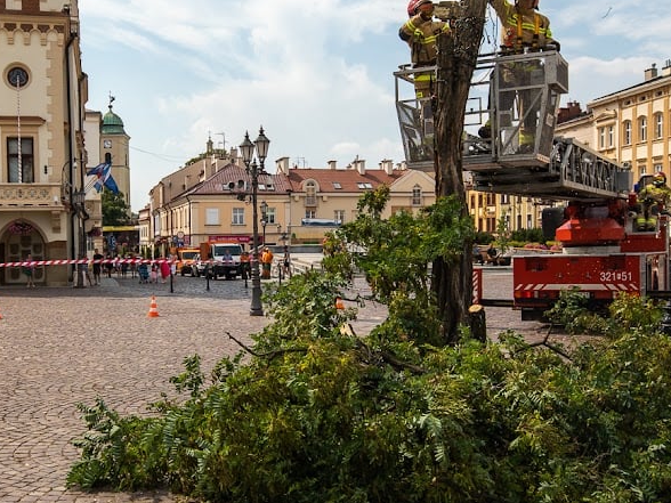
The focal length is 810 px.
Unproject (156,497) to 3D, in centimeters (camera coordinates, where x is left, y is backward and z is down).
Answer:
(127, -559, 174)

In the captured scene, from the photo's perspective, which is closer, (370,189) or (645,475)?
(645,475)

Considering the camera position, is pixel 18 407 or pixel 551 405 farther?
pixel 18 407

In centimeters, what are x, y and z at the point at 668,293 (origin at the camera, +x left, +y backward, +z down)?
(-518, -1392, 66)

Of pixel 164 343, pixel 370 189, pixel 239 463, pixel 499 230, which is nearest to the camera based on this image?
pixel 239 463

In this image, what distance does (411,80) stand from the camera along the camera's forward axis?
8895mm

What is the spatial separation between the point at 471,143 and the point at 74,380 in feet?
18.8

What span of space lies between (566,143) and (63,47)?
25.0 m

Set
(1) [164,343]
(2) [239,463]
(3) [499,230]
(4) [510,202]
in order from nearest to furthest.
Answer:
1. (2) [239,463]
2. (3) [499,230]
3. (1) [164,343]
4. (4) [510,202]

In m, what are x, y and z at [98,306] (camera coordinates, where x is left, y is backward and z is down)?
(6.77, -22.24, 1.56)

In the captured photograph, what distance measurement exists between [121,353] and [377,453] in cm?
813

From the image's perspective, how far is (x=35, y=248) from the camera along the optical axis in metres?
31.2

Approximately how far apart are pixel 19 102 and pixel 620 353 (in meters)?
28.5

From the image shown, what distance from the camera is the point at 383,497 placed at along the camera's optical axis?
561 cm

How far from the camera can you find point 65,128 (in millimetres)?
31425

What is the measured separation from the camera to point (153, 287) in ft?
105

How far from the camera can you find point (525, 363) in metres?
6.76

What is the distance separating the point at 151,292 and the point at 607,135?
43656 millimetres

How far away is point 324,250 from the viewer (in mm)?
7560

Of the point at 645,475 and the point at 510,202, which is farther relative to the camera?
the point at 510,202

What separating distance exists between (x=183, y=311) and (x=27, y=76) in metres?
15.4

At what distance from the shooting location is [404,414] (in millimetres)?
5916

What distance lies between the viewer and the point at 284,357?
6.11m
